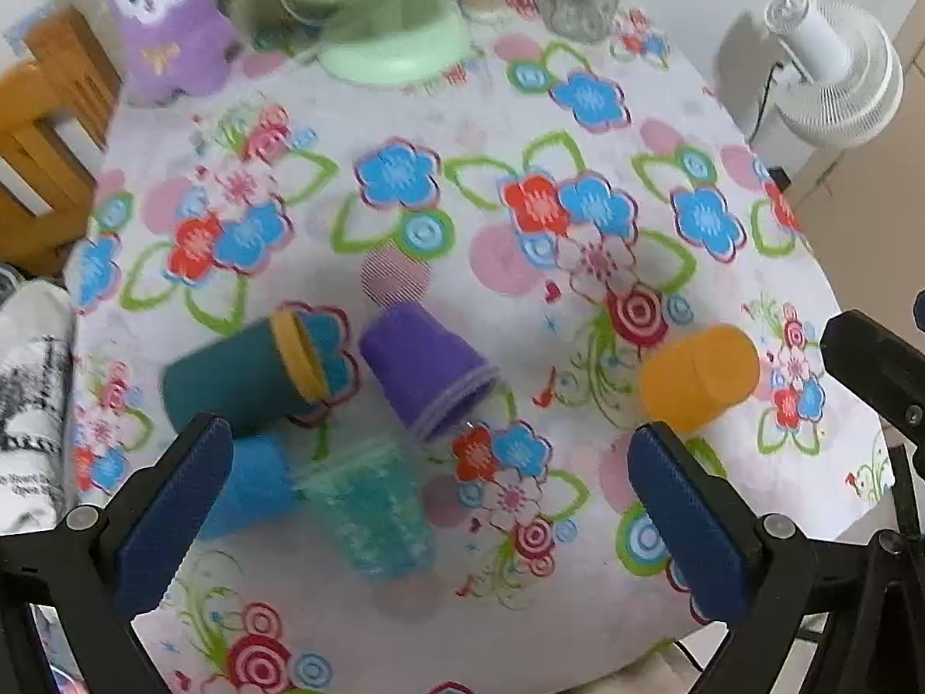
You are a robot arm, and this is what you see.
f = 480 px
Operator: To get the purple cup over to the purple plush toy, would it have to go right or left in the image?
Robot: left
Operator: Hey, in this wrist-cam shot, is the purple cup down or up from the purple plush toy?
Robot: down
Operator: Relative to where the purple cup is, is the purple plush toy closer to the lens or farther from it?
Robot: farther
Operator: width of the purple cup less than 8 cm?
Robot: Yes.
